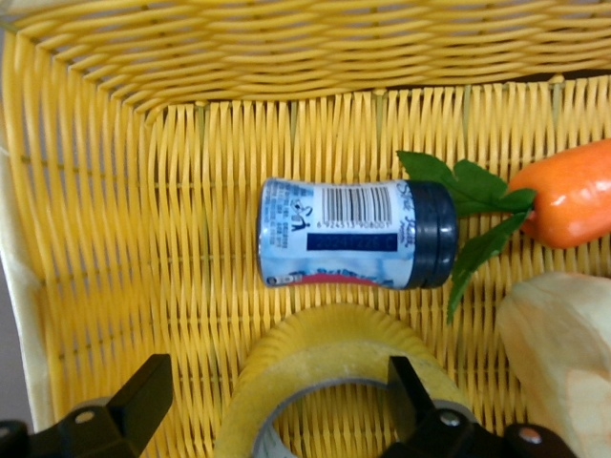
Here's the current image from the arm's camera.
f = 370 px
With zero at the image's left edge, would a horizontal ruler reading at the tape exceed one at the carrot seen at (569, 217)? No
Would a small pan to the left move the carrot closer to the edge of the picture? Yes
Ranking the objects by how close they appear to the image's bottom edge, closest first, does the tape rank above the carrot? Yes
